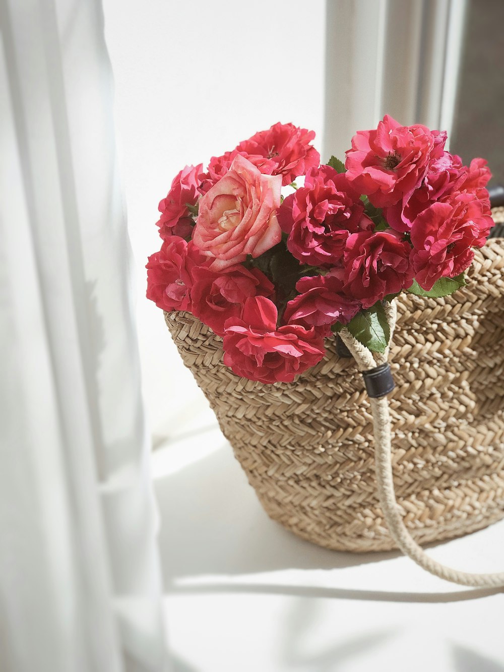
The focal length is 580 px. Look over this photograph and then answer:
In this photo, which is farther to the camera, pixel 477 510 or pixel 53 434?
pixel 477 510

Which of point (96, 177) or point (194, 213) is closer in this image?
point (96, 177)

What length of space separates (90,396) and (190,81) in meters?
0.58

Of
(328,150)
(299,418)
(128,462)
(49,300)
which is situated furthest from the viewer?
(328,150)

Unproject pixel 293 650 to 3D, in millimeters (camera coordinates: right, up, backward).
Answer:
(44, -337, -625)

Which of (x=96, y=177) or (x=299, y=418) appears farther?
(x=299, y=418)

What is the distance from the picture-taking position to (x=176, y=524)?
0.82m

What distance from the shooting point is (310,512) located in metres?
0.70

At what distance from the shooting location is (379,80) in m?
1.09

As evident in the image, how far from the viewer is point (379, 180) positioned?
488 millimetres

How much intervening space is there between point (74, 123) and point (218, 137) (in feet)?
1.83

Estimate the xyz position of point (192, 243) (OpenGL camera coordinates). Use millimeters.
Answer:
(-54, 84, -529)

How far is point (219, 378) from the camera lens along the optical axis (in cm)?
61

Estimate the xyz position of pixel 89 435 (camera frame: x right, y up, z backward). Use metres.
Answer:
(-0.13, -0.08, -0.47)

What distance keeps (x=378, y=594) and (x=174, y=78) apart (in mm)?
745

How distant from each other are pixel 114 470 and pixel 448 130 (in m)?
1.03

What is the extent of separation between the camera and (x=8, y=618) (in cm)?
45

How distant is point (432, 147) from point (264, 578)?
1.73ft

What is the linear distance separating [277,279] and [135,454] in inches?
7.9

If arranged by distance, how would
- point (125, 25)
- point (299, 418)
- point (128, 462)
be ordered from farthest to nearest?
point (125, 25)
point (299, 418)
point (128, 462)

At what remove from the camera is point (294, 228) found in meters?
0.49

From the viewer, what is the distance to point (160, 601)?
54cm

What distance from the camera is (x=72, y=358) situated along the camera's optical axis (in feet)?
1.47
